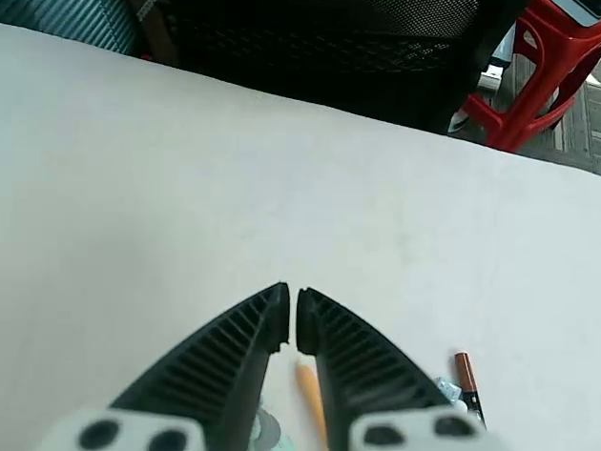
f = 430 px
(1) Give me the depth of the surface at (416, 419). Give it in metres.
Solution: Measured from the camera, the surface at (416, 419) is 0.077 metres away.
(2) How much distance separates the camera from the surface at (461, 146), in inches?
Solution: The depth of the surface at (461, 146) is 14.7 inches.
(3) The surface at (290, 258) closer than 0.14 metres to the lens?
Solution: No
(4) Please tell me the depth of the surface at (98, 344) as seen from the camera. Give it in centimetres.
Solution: The surface at (98, 344) has a depth from the camera of 28.5 centimetres.
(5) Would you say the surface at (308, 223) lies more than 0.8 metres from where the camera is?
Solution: No
